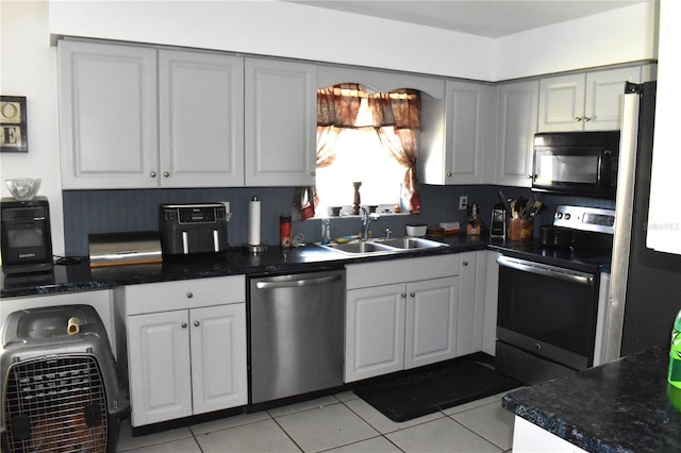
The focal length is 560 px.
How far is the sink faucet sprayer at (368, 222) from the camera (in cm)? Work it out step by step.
Endpoints: (366, 206), (365, 240)
Actual size ≈ 24.2 cm
Size in the image = sqrt((366 - 365)^2 + (240 - 206)^2) = 34 px
Depth = focal length * actual size / size in the image = 560 * 24.2 / 34 = 398.6 cm
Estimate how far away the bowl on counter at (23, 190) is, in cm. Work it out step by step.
Endpoints: (5, 184), (41, 183)
Actual size ≈ 18.2 cm
Size in the image = sqrt((41 - 5)^2 + (184 - 183)^2) = 36 px
Depth = focal length * actual size / size in the image = 560 * 18.2 / 36 = 283.1 cm
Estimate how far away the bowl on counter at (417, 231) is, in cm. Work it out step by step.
Endpoints: (405, 231), (427, 231)
Actual size ≈ 16.0 cm
Size in the image = 427 - 405 = 22 px
Depth = focal length * actual size / size in the image = 560 * 16.0 / 22 = 407.3 cm
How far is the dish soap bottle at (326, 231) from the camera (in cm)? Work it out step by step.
Endpoints: (325, 218), (326, 245)
Actual size ≈ 18.8 cm
Size in the image = sqrt((326 - 325)^2 + (245 - 218)^2) = 27 px
Depth = focal length * actual size / size in the image = 560 * 18.8 / 27 = 389.9 cm
